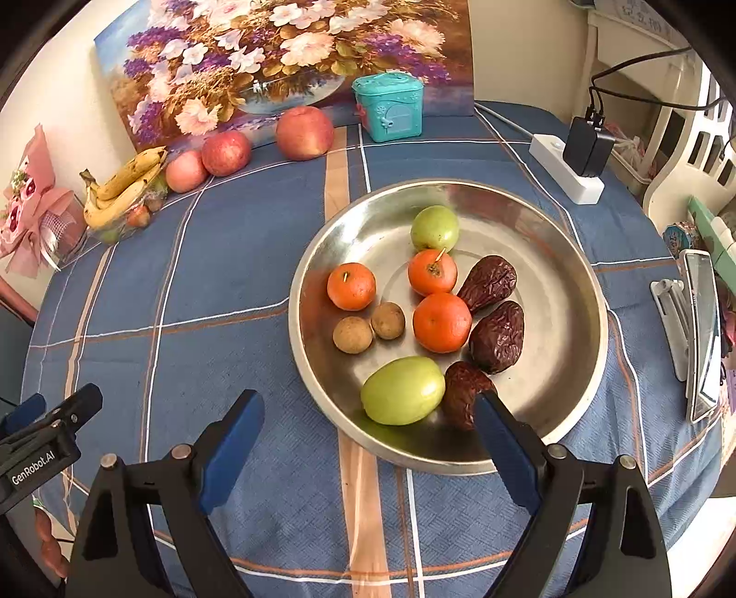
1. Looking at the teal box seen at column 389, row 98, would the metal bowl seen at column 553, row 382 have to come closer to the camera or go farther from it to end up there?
farther
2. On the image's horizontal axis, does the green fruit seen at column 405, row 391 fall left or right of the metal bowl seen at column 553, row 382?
left
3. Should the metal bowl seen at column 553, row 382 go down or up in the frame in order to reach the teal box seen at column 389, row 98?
up
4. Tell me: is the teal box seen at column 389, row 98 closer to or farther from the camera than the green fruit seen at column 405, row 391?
farther
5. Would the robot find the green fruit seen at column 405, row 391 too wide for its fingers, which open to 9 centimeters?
No
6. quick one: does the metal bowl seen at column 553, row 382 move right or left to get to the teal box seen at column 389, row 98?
left
